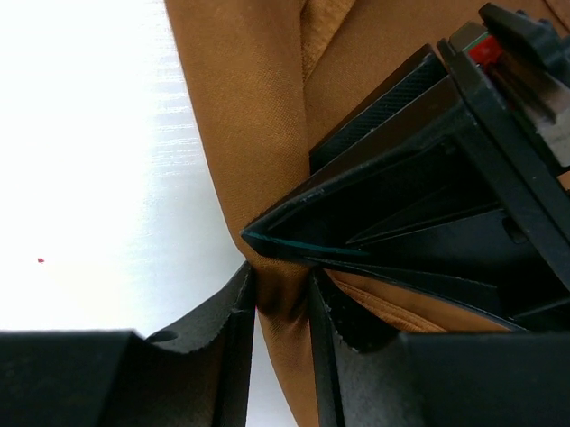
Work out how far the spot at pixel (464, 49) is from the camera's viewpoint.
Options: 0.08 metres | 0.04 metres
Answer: 0.08 metres
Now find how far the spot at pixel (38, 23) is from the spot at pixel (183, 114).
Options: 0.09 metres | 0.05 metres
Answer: 0.05 metres
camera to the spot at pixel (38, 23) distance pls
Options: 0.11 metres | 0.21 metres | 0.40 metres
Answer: 0.11 metres
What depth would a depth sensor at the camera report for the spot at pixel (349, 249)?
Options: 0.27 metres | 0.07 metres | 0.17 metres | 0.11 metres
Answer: 0.11 metres
